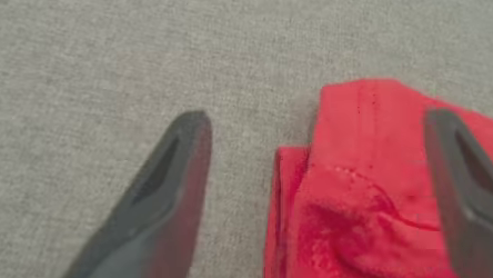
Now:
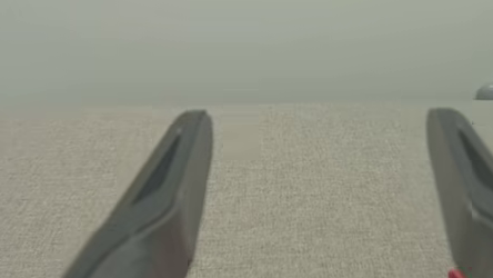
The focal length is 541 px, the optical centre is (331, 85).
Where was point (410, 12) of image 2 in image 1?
out of view
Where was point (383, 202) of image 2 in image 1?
[434, 26]
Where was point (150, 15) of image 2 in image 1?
out of view
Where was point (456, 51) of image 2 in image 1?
out of view
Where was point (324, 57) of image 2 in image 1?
out of view
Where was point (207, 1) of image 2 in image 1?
out of view
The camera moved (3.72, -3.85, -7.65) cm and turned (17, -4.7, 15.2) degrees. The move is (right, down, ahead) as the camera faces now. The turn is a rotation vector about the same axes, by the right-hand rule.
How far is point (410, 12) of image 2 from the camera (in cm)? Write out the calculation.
Match in image 1: out of view, so can't triangulate
Estimated depth ≈ 71.5 cm
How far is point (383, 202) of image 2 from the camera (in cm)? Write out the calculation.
Match in image 1: (434, 26)
Lens distortion: small
Corrected for the turn = (434, 26) rotated by (-17, 4.7, -15.2) degrees = (483, 155)
Disparity in x = 483 − 383 = 100 px
Pixels from centre = 483 − 331 = 152 px
Depth = (focal length × move right − pixels from centre × move ahead) / disparity = (541 × 3.72 − 152 × (-7.65)) / 100 = (2012.52 − (-1162.8)) / 100 = 3175.32 / 100 = 31.8 cm
